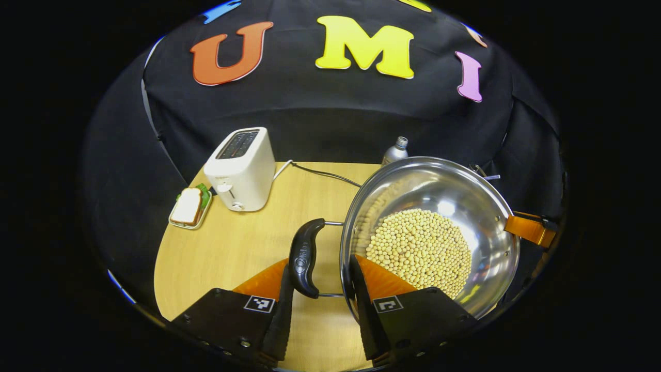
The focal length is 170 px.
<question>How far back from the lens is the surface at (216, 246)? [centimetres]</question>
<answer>~31.4 centimetres</answer>
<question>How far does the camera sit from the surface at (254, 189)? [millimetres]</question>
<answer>~357 millimetres</answer>
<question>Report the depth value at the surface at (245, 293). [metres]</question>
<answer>~0.073 metres</answer>
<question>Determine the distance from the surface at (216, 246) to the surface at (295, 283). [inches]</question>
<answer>~13.2 inches</answer>
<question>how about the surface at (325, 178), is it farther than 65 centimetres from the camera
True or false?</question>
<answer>False</answer>
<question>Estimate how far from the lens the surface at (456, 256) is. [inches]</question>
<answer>~6.9 inches</answer>
